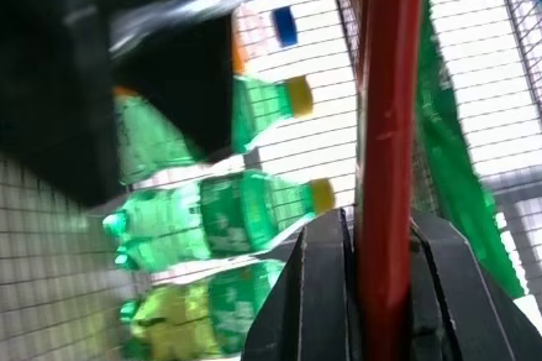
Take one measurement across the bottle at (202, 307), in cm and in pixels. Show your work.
True size ≈ 5.1 cm
Opposite edges: (196, 280), (215, 357)
Apparent size = √((215 - 196)² + (357 - 280)²) = 79 px
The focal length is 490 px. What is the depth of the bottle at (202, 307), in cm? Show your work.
Distance from the camera = focal length × true size / apparent size = 490 × 5.1 / 79 = 31.6 cm
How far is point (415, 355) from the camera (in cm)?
6.2
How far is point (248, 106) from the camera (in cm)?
31.8
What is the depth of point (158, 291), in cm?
33.1
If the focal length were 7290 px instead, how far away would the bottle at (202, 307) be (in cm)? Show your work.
Distance from the camera = focal length × true size / apparent size = 7290 × 5.1 / 79 = 470.6 cm
